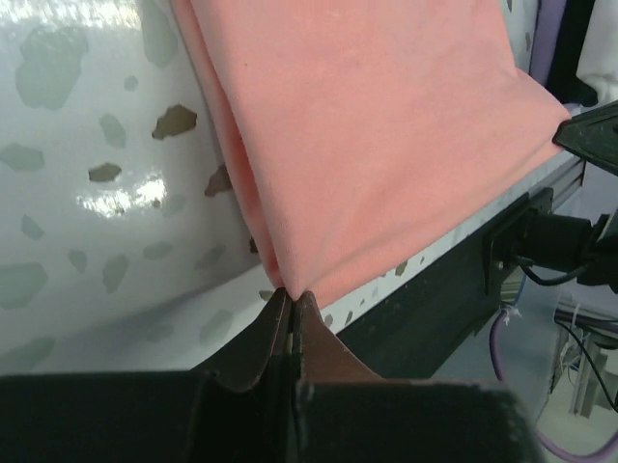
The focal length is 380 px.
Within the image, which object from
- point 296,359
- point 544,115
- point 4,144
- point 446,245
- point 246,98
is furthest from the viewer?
point 446,245

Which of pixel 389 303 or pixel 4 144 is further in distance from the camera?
pixel 389 303

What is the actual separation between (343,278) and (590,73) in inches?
13.28

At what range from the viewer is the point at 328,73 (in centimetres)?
16.4

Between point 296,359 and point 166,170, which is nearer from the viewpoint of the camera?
point 296,359

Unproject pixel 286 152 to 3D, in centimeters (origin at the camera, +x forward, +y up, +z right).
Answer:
(14.7, 3.2, -1.1)

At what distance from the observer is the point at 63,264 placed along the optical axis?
12.5 centimetres

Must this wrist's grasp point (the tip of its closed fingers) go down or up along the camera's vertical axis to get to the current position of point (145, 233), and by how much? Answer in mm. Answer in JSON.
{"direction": "up", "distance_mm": 25}

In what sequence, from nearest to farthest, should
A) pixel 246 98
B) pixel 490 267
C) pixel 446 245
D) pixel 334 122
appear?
1. pixel 246 98
2. pixel 334 122
3. pixel 446 245
4. pixel 490 267

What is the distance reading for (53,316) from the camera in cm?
12.6

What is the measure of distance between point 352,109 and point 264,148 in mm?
52

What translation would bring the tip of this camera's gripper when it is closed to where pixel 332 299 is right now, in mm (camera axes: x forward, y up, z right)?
(11, -3, 16)

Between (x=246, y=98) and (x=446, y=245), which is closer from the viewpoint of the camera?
(x=246, y=98)

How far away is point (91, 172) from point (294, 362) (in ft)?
0.318

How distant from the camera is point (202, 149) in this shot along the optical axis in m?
0.151

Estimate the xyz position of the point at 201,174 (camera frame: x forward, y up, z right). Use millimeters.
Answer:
(153, 25, -46)

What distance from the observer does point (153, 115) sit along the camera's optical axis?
0.135 meters

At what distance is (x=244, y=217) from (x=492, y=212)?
0.314m

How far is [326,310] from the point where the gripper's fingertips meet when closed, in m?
0.086

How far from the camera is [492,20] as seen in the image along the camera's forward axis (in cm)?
24.0

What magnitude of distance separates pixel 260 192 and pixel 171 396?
113mm

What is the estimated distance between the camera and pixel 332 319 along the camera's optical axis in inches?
9.27

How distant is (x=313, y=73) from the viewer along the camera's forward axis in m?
0.159

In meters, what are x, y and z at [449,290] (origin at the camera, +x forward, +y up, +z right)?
(0.343, -0.051, 0.123)

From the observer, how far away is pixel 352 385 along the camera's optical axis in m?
0.033

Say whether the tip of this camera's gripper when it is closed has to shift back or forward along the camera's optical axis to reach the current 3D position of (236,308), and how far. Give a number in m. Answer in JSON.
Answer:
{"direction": "forward", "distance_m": 0.032}

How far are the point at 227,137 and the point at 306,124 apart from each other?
0.032 meters
